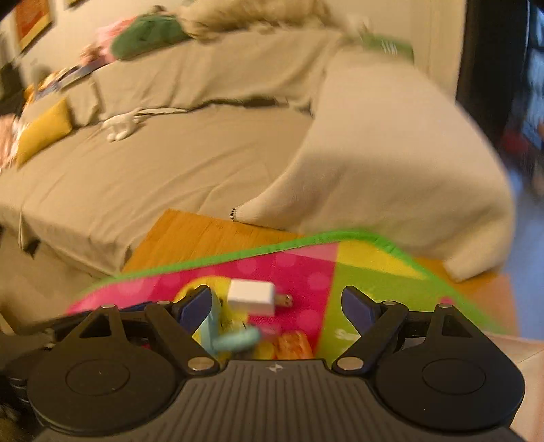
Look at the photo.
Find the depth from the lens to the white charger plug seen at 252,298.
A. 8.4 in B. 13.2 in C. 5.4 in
A
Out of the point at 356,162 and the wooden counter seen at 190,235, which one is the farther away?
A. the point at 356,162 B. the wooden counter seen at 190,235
B
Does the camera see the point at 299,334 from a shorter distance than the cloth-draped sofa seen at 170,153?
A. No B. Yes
B
